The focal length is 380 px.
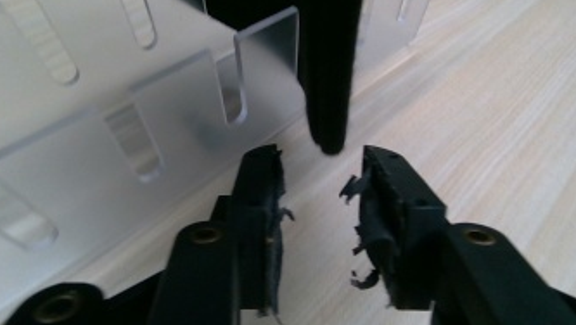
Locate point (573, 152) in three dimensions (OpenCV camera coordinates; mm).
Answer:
(152, -5, 198)

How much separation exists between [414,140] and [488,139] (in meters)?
0.042

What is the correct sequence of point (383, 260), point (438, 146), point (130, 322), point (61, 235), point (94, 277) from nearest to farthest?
point (130, 322) → point (383, 260) → point (61, 235) → point (94, 277) → point (438, 146)

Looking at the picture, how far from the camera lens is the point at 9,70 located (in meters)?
0.136

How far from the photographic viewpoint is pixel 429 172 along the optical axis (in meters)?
0.183

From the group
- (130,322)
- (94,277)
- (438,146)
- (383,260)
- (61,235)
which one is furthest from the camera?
(438,146)

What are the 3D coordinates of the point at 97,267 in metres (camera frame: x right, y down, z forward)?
(-0.073, 0.040, 0.143)

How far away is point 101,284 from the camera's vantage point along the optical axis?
0.138 metres

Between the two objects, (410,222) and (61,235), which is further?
(61,235)

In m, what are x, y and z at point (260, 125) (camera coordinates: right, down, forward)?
(-0.012, -0.016, 0.166)

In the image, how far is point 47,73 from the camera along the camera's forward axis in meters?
0.148

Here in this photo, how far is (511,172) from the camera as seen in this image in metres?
0.186

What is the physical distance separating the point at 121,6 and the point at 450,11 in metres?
0.233

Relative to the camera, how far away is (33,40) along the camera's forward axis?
13.8 centimetres

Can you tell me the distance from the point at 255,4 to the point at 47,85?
9.2 cm

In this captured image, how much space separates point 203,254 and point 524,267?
5.4 cm

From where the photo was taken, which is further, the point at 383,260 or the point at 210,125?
the point at 210,125

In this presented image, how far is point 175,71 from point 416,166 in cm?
12.4

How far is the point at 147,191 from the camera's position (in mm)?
136

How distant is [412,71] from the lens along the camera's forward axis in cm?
22.9

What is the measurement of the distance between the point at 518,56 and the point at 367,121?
0.427 ft

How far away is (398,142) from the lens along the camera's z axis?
19.3 centimetres

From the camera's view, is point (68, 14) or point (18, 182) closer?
point (18, 182)
